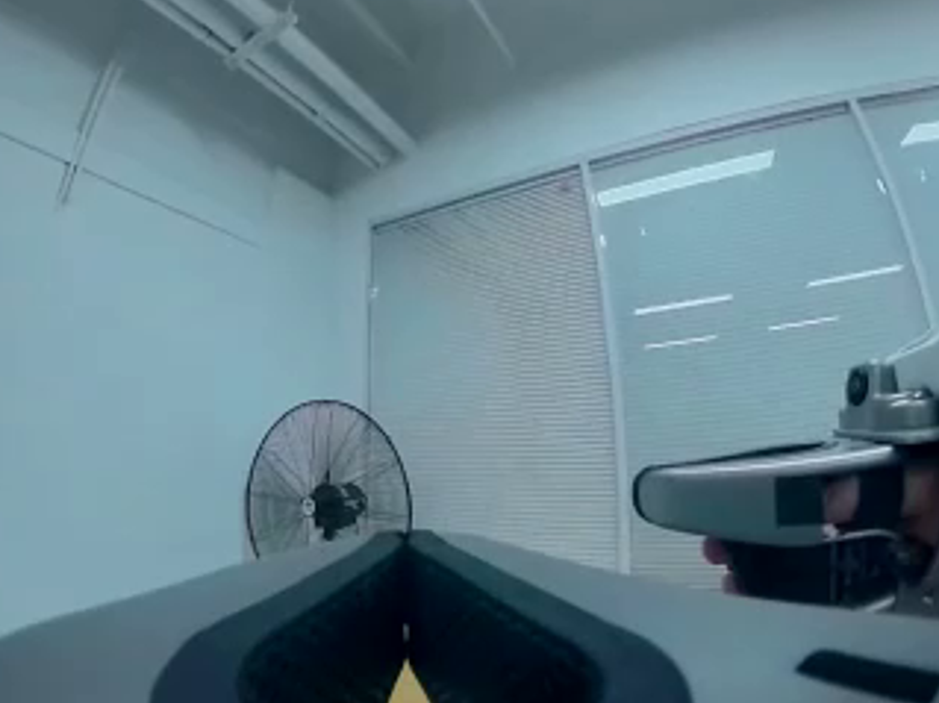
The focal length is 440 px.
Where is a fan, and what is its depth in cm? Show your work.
Pixel: (328, 477)
Endpoints: (249, 485), (397, 459)
Size in the image = √((397 - 249)² + (485 - 459)²) = 150 px
True size ≈ 58.7 cm
Depth = focal length · true size / size in the image = 440 · 58.7 / 150 = 172.2 cm
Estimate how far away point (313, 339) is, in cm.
231.9
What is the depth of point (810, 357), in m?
1.206
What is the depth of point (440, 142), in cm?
230.1
